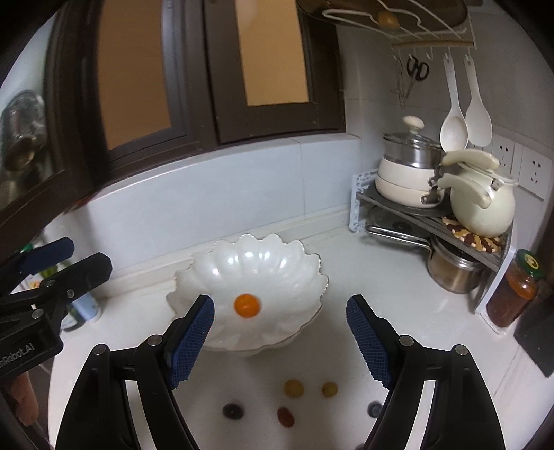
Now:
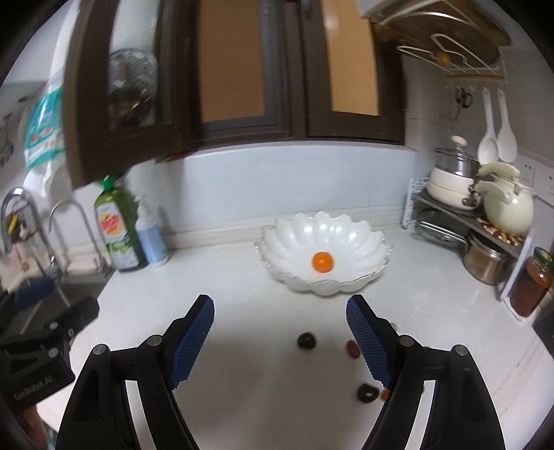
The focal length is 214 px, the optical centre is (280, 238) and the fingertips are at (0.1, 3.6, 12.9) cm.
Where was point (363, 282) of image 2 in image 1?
[296, 327]
